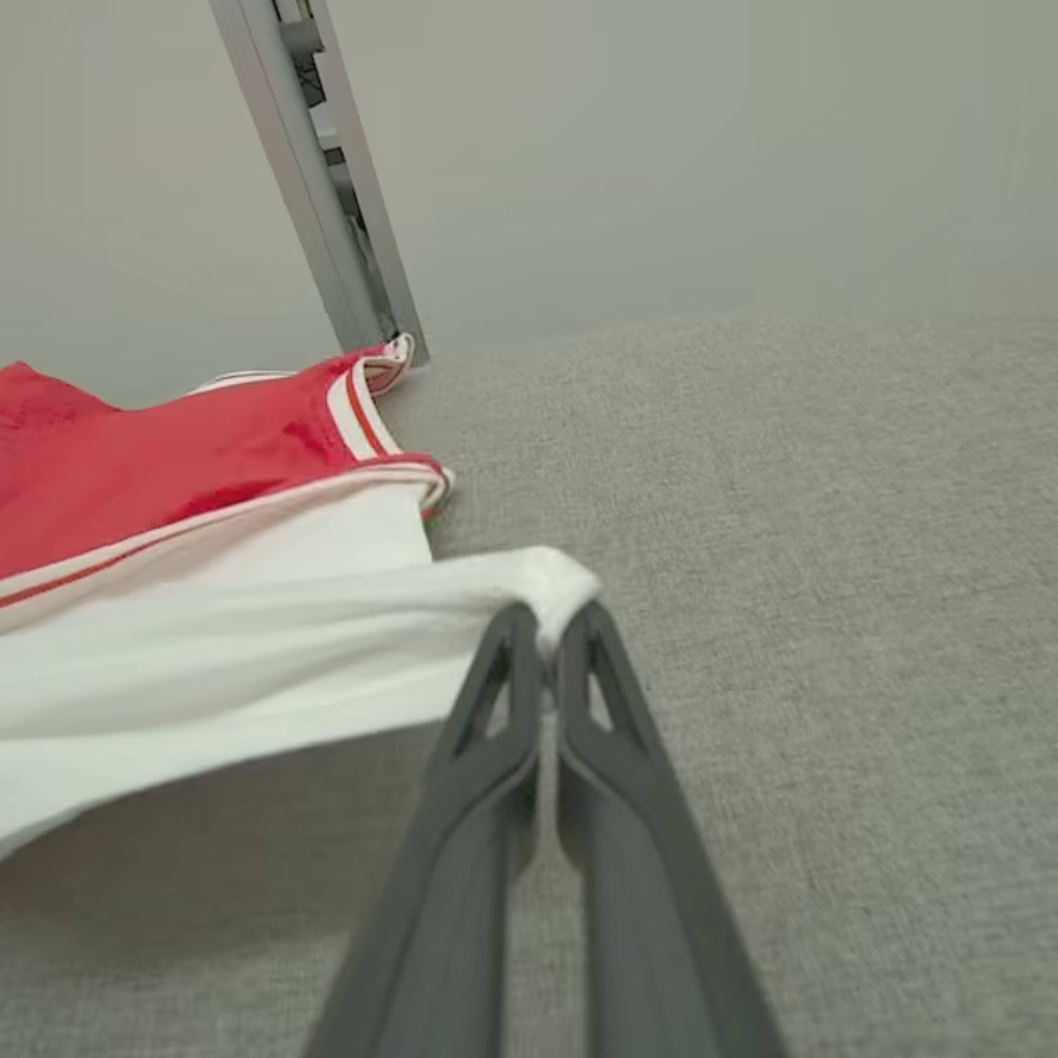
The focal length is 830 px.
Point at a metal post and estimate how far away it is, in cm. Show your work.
Position in the image: (295, 103)
Edges: (255, 123), (350, 91)
Size in the image = √((350 - 255)² + (123 - 91)²) = 100 px
Physical size ≈ 6.9 cm
Distance = focal length × physical size / size in the image = 830 × 6.9 / 100 = 57.3 cm
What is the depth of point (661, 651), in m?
0.194
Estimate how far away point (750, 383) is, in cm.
29.8
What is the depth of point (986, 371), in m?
0.276
